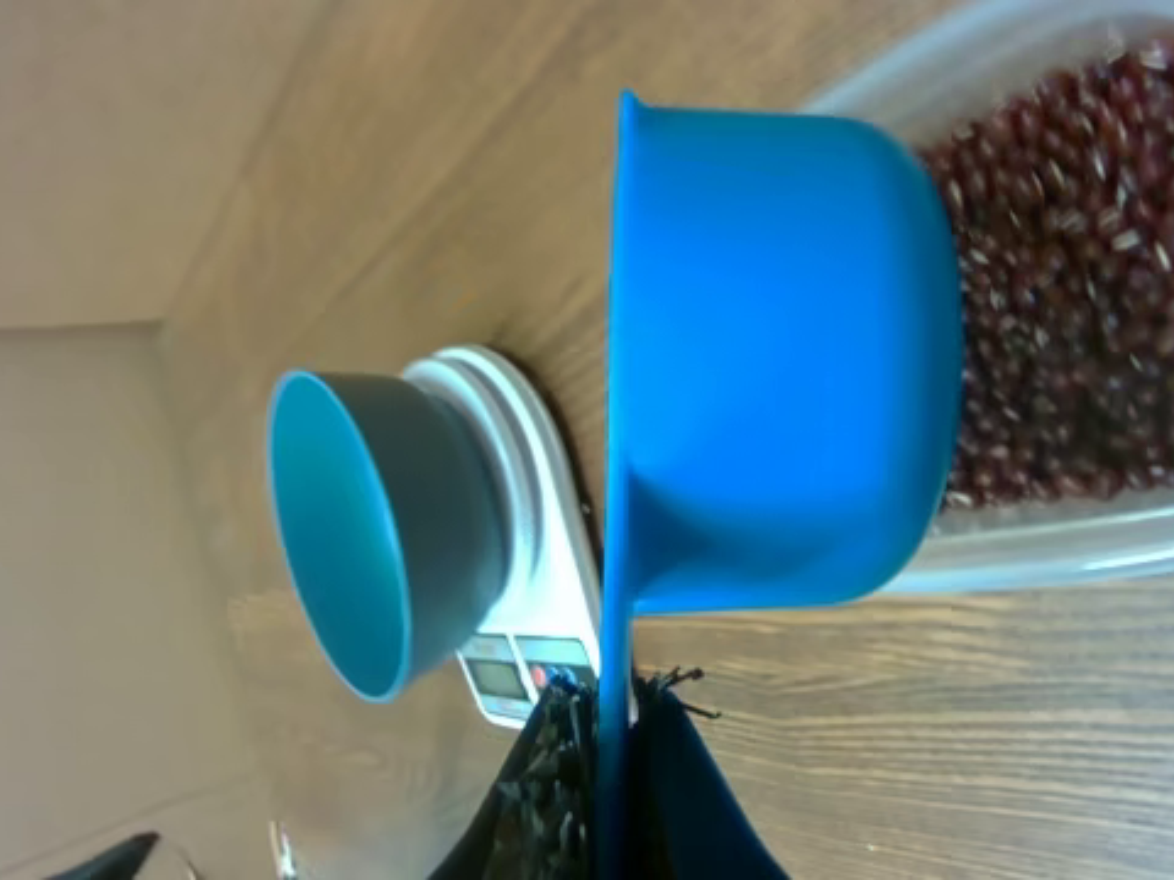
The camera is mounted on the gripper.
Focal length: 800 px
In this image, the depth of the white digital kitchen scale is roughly 40.9 centimeters.
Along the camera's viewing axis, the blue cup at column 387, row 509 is 32.8 centimeters out.
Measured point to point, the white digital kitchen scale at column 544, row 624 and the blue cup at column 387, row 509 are 11.9 centimeters apart.
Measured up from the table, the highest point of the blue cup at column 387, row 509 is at 10.5 centimeters.
